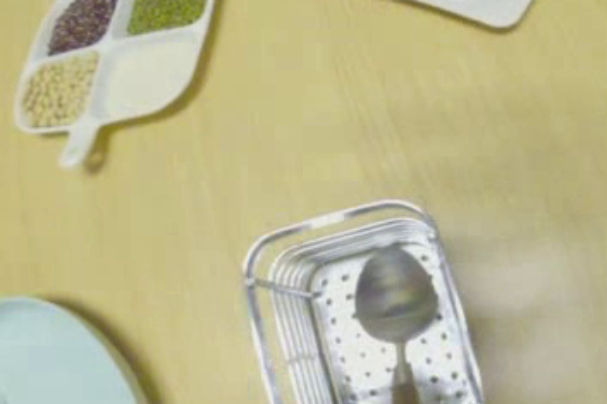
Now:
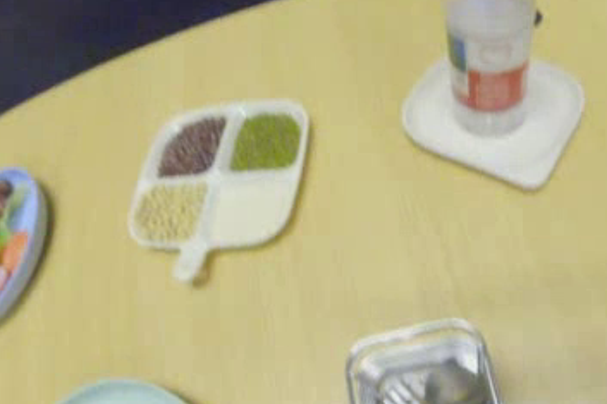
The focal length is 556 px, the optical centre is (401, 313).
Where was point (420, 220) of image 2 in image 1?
[355, 69]
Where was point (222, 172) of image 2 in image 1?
[117, 38]
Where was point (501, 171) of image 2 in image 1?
[462, 8]
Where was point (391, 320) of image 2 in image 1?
[322, 193]
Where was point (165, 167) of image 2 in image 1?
[56, 43]
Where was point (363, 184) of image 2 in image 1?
[285, 32]
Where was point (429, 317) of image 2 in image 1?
[368, 190]
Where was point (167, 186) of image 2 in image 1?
[56, 63]
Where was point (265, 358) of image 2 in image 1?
[170, 251]
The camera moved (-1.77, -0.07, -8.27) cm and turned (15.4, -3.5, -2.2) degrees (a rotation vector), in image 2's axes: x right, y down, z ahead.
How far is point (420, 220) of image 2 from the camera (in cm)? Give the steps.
Match in image 1: (355, 69)
Lens distortion: too large to triangulate
Depth by eye ≈ 42.1 cm
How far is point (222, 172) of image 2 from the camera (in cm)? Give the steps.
Match in image 1: (117, 38)
Lens distortion: too large to triangulate
Depth by eye ≈ 45.5 cm
